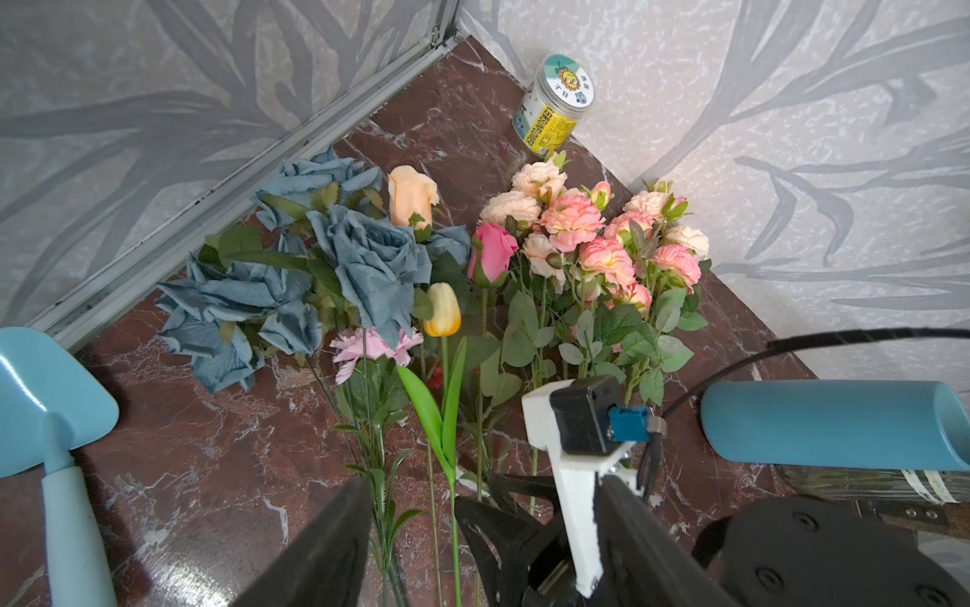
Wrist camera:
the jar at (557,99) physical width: 7.6 cm
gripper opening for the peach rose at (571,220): 5.6 cm
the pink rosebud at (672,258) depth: 43.6 cm
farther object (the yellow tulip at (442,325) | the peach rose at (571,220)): The peach rose
